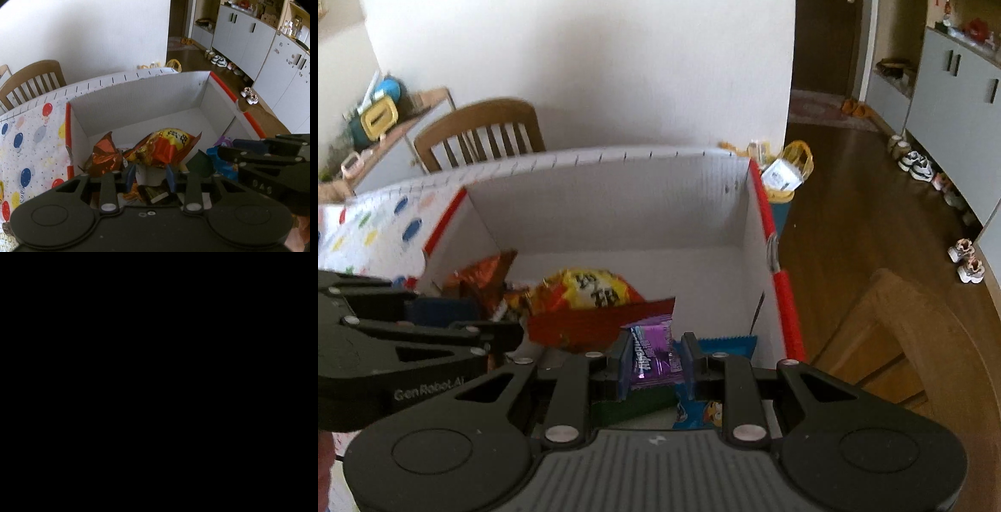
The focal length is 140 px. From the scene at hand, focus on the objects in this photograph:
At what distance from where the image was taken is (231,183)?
80mm

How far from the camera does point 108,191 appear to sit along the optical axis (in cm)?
7.4

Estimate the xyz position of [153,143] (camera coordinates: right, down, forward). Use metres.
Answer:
(0.002, 0.017, 0.209)

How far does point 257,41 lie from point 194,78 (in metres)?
1.72

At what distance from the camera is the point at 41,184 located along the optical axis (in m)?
0.22

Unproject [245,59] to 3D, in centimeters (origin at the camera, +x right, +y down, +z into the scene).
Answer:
(121.1, -94.7, 140.5)

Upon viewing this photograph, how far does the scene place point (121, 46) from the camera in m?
0.91

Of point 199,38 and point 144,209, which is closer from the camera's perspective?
point 144,209

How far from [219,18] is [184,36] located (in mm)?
989

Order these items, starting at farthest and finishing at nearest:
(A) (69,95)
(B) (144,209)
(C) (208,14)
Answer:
(C) (208,14) → (A) (69,95) → (B) (144,209)

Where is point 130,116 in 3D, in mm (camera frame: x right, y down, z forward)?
(-44, -31, 285)

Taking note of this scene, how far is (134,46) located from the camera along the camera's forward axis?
944 mm

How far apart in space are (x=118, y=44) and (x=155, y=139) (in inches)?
37.98

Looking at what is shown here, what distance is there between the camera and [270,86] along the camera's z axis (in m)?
1.20

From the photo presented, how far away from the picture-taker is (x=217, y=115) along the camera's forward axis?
279mm

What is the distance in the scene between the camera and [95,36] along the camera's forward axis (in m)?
0.77

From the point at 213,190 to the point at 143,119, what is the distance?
0.24m

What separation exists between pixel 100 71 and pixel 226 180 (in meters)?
1.16

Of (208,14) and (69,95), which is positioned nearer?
(69,95)

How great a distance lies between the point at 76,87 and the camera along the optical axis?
0.38 metres

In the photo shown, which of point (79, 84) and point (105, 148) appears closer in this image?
point (105, 148)

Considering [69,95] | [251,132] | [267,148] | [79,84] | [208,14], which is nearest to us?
[267,148]

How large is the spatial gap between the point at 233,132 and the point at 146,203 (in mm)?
197
